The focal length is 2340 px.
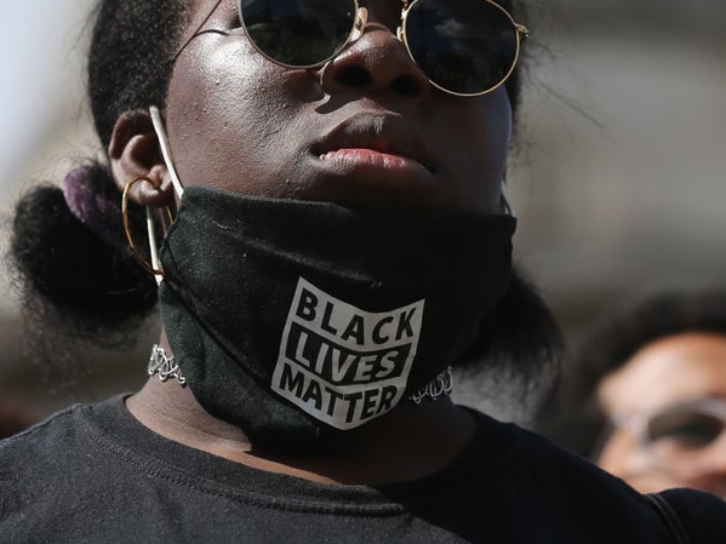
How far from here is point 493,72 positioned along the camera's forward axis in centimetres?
230

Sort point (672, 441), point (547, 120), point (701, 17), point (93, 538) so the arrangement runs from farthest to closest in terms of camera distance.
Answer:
point (701, 17) > point (547, 120) > point (672, 441) > point (93, 538)

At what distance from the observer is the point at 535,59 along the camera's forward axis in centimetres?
309

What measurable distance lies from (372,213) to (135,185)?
1.06 feet

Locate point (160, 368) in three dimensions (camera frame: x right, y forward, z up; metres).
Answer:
(-0.20, 2.35, -0.10)

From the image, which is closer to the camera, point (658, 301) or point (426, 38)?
point (426, 38)

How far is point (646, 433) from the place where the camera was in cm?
430

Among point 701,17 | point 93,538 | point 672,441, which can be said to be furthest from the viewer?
point 701,17

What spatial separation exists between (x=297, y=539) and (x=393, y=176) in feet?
1.14

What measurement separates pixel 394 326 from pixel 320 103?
0.22m

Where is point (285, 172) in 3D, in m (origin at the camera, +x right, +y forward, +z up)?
(-0.07, 2.21, 0.09)

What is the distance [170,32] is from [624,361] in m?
2.22

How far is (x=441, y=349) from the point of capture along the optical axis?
226cm

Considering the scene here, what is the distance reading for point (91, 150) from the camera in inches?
109

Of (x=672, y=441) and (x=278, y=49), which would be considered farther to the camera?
(x=672, y=441)

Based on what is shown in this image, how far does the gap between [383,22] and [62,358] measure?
0.74 m

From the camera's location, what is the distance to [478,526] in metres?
2.17

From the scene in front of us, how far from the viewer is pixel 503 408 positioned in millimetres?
3075

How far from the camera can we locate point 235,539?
2102 mm

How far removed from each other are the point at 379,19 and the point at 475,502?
476mm

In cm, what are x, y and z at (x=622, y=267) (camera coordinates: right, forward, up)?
(207, 1876, 4)

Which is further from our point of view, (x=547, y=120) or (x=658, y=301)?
(x=547, y=120)

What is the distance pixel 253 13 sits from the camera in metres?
2.27
